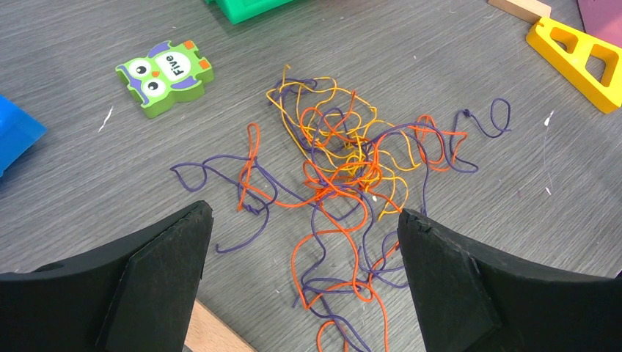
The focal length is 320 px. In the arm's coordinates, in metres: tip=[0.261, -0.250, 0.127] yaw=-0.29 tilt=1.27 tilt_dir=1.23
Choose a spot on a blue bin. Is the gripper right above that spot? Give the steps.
Blue bin: at (22, 130)
Spot straight below the gripper: (284, 253)
Gap right in the image ≈ -0.185 m
Gap up in the image ≈ 0.071 m
Image right, in the arm's axes = (cos(yaw), sin(yaw)) = (cos(-0.29), sin(-0.29)) = (0.958, -0.286)
Image up, in the arm's axes = (-sin(yaw), cos(yaw)) = (0.286, 0.958)
Move = gap right × image right + gap up × image up = -0.185 × (0.958, -0.286) + 0.071 × (0.286, 0.958) = (-0.157, 0.121) m
Target = tip + move = (0.261, -0.250) + (-0.157, 0.121) = (0.104, -0.129) m
Distance to move = √((-0.157)² + 0.121²) = 0.198 m
Lined up (within 0.02 m)? 0.198 ≥ 0.02, so no
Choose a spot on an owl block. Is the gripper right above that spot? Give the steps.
Owl block: at (165, 77)
Spot straight below the gripper: (284, 253)
Gap right in the image ≈ -0.108 m
Gap up in the image ≈ 0.141 m
Image right, in the arm's axes = (cos(yaw), sin(yaw)) = (cos(-0.29), sin(-0.29)) = (0.958, -0.286)
Image up, in the arm's axes = (-sin(yaw), cos(yaw)) = (0.286, 0.958)
Move = gap right × image right + gap up × image up = -0.108 × (0.958, -0.286) + 0.141 × (0.286, 0.958) = (-0.063, 0.166) m
Target = tip + move = (0.261, -0.250) + (-0.063, 0.166) = (0.198, -0.084) m
Distance to move = √((-0.063)² + 0.166²) = 0.178 m
Lined up (within 0.02 m)? 0.178 ≥ 0.02, so no
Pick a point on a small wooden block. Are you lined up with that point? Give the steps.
Small wooden block: at (210, 336)
Spot straight below the gripper: (284, 253)
Gap right in the image ≈ -0.049 m
Gap up in the image ≈ -0.060 m
Image right, in the arm's axes = (cos(yaw), sin(yaw)) = (cos(-0.29), sin(-0.29)) = (0.958, -0.286)
Image up, in the arm's axes = (-sin(yaw), cos(yaw)) = (0.286, 0.958)
Move = gap right × image right + gap up × image up = -0.049 × (0.958, -0.286) + (-0.060) × (0.286, 0.958) = (-0.064, -0.043) m
Target = tip + move = (0.261, -0.250) + (-0.064, -0.043) = (0.197, -0.293) m
Distance to move = √((-0.064)² + (-0.043)²) = 0.077 m
Lined up (within 0.02 m)? 0.077 ≥ 0.02, so no
